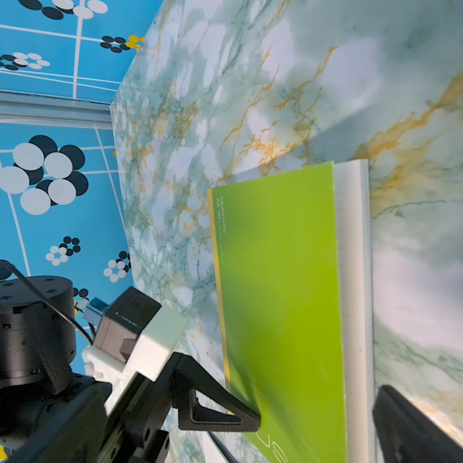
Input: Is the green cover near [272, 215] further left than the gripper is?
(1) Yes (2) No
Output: 2
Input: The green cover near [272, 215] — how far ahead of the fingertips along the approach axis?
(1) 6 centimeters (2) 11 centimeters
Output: 2
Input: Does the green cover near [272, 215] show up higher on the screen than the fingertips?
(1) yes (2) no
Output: 1
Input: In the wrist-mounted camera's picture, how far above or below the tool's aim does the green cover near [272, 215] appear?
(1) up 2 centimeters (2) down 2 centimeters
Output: 1
